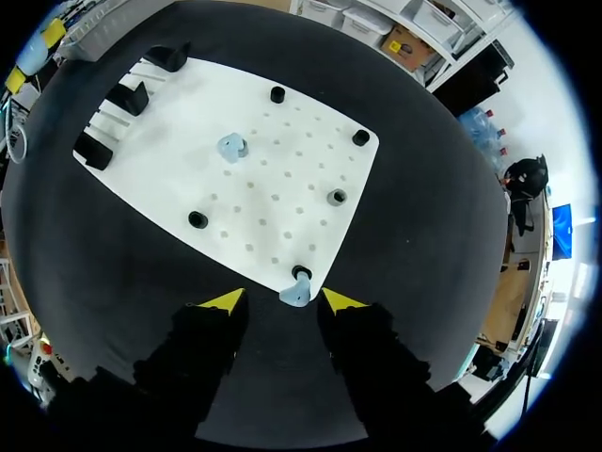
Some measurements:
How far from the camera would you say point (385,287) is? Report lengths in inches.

About 6.0 in.

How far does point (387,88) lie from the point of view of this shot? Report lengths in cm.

Roughly 17.9 cm.

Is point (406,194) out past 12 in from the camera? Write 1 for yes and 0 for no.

0

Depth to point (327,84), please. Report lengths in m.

Maybe 0.167 m.

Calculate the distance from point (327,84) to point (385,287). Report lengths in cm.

About 20.3 cm apart.

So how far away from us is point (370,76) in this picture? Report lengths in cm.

Looks like 17.7 cm.

